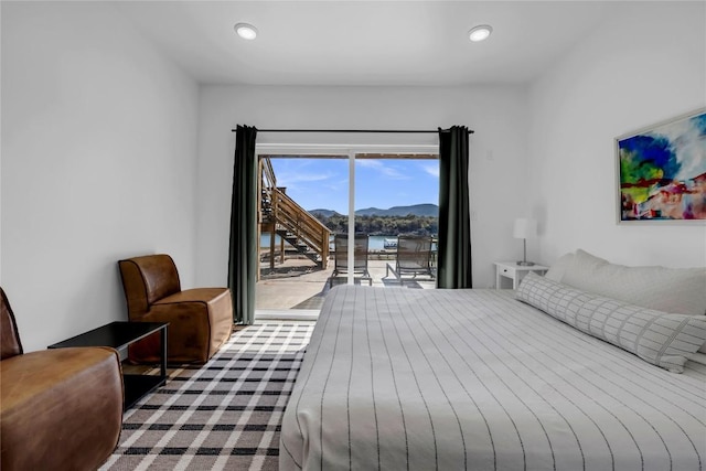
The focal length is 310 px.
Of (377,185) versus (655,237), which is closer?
(655,237)

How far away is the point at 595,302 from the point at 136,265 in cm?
296

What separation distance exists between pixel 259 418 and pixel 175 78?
3245mm

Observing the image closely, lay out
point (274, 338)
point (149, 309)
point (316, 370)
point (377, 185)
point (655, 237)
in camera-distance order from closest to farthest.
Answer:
point (316, 370), point (655, 237), point (149, 309), point (274, 338), point (377, 185)

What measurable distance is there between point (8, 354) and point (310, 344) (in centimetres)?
138

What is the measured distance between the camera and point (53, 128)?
1.89 metres

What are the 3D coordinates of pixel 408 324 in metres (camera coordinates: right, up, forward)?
(0.29, -0.46, 1.61)

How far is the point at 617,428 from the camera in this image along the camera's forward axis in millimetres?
791

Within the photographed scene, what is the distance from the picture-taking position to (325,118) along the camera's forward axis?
3.60 meters

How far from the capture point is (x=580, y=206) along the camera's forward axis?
8.84 feet

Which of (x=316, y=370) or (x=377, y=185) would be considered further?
(x=377, y=185)

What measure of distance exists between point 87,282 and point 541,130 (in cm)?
425

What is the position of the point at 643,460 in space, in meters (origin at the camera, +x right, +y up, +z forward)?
(0.69, -0.54, 0.74)

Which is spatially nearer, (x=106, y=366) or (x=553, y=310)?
(x=106, y=366)

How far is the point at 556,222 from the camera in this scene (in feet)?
9.99

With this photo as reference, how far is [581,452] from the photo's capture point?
0.75 m

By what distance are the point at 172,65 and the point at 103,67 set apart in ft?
3.22

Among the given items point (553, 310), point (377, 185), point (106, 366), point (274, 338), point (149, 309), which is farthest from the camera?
point (377, 185)

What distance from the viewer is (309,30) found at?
102 inches

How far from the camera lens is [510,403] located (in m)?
0.87

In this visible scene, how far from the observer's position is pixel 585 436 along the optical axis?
0.78 m

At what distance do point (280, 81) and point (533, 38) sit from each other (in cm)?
248

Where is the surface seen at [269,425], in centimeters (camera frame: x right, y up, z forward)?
(-47, -106, 175)
